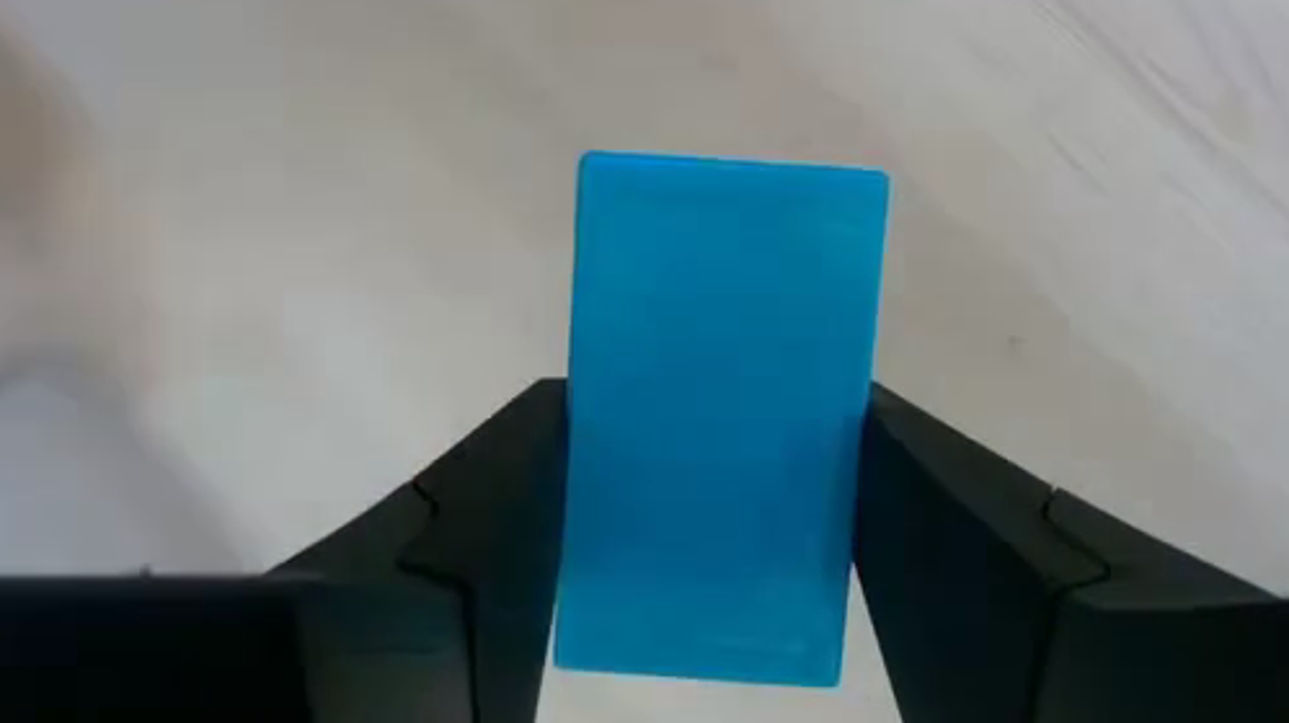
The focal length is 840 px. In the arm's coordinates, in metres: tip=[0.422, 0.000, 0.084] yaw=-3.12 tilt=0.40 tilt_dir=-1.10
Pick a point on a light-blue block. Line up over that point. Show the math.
Light-blue block: pixel (727, 246)
Going straight down, the gripper lands at: (699, 417)
Offset right in the image ≈ 0.004 m
Offset up in the image ≈ 0.022 m
Image right, in the arm's axes = (cos(yaw), sin(yaw)) = (cos(-3.12), sin(-3.12)) = (-1.000, -0.022)
Image up, in the arm's axes = (-sin(yaw), cos(yaw)) = (0.022, -1.000)
Move = offset right * image right + offset up * image up = 0.004 * (-1.000, -0.022) + 0.022 * (0.022, -1.000) = (-0.004, -0.022) m
Target = tip + move = (0.422, 0.000) + (-0.004, -0.022) = (0.418, -0.022) m
Length of the move = sqrt((-0.004)^2 + (-0.022)^2) = 0.022 m
Already lined up (within 0.02 m)? 0.022 >= 0.02, so no
